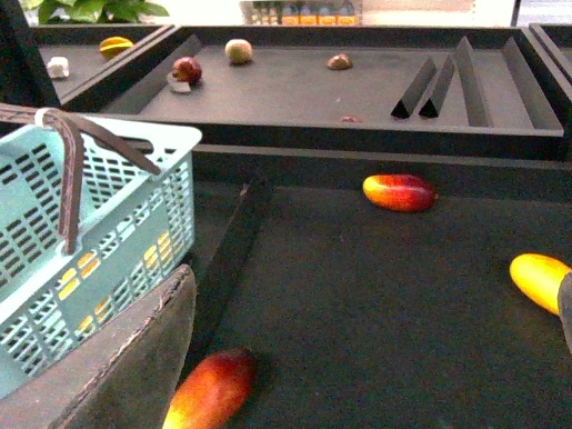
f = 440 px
The basket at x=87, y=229 — depth?
About 42.3cm.
Question for the scene: gripper goes 55cm ahead in its facing direction — is the handle still beyond it? Yes or no?
No.
Work out how far left or right the basket is from the claw.
25.3cm to the left.
what sideways move puts the gripper in line with the handle?
25.8cm to the left.
